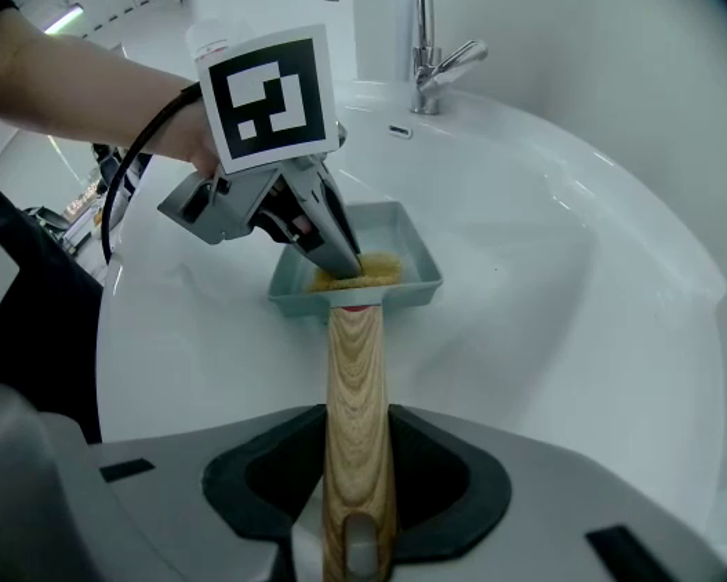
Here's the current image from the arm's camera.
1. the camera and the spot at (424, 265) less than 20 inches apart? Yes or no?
Yes.
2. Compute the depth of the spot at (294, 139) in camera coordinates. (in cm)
Roughly 9.0 centimeters.
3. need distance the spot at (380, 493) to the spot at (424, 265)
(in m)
Roughly 0.201 meters.
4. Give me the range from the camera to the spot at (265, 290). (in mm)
Roughly 248 millimeters.
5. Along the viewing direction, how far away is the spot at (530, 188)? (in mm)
Roughly 192 millimeters.
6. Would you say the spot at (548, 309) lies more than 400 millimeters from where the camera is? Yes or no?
No.
